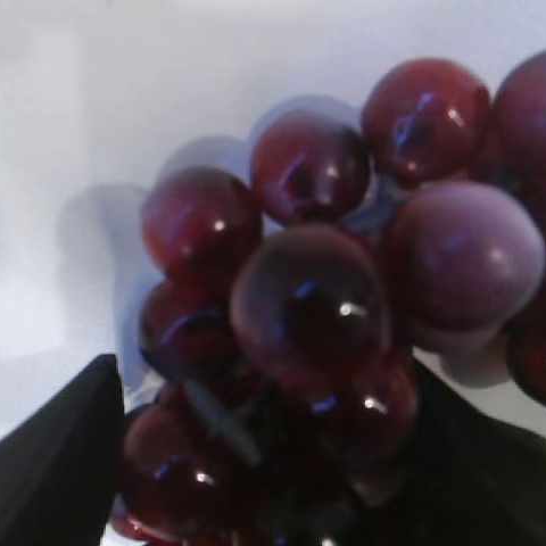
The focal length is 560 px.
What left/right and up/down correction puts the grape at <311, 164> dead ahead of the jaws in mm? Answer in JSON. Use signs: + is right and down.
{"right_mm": 10, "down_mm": -49}
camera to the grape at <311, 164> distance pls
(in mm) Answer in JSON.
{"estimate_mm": 91}
